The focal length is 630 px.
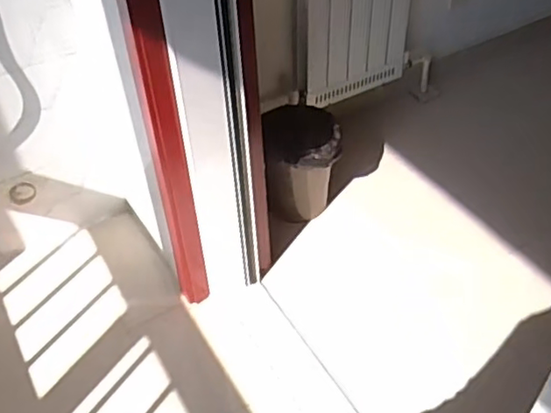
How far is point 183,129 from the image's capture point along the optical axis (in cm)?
129.1

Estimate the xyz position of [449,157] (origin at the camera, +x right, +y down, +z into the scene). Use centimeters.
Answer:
(72.6, -20.6, 259.8)

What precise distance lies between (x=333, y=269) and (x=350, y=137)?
0.614 m

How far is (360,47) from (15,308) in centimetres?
130.8

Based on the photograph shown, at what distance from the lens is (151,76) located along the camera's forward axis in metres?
1.195

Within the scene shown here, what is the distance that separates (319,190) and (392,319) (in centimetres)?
43.9

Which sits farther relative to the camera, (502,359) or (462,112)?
(462,112)

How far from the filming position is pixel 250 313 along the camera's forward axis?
5.570 ft

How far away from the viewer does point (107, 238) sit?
1.895 metres

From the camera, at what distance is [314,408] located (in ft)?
4.949

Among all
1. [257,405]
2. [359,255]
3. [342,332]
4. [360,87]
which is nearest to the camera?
[257,405]

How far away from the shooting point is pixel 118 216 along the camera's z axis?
1.933 m

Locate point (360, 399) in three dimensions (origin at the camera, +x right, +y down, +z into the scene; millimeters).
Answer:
(208, 472, 1525)

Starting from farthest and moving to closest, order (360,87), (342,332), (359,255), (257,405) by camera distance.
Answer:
(360,87) > (359,255) > (342,332) > (257,405)

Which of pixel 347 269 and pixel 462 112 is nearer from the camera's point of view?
pixel 347 269

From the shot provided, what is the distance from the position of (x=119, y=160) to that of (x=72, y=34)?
417 mm

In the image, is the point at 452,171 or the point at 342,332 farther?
the point at 452,171

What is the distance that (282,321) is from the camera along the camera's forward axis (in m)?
1.669

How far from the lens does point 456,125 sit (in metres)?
2.572

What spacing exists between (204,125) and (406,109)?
126.8cm

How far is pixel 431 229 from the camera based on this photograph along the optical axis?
6.313 feet

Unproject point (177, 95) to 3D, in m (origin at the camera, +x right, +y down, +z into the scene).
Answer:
(-0.192, -0.217, 1.230)

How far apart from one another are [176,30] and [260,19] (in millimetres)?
787
